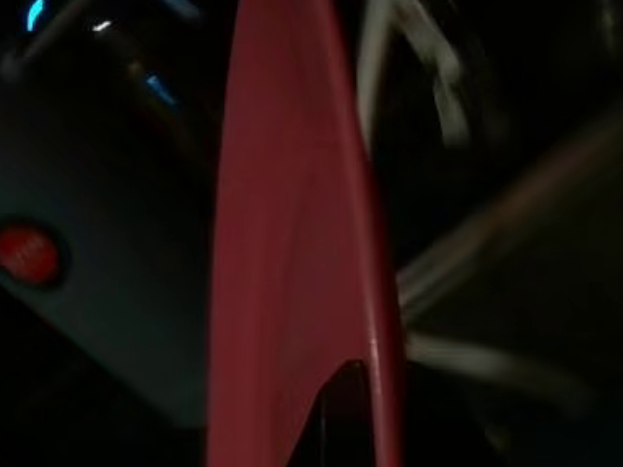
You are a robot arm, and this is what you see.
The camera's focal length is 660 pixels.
[request] farther from camera: the spot at pixel (113, 282) than the spot at pixel (272, 417)?
[reply] yes
[request] For this image, determine the depth of the spot at pixel (222, 418).
[reply] 22.7 cm
[request] the spot at pixel (357, 405) vs the spot at pixel (43, 95), which is further away
[reply] the spot at pixel (43, 95)
[request] Can you estimate how far the spot at pixel (160, 378) is from the spot at pixel (113, 282)?
[reply] 7.5 cm
[request] Which one is less deep in the scene, the spot at pixel (160, 378) or the spot at pixel (334, 394)?
[reply] the spot at pixel (334, 394)
[request] If you measured straight from the spot at pixel (43, 95) to the spot at pixel (222, 418) with a ruler, what would you get?
[reply] 23.3 cm
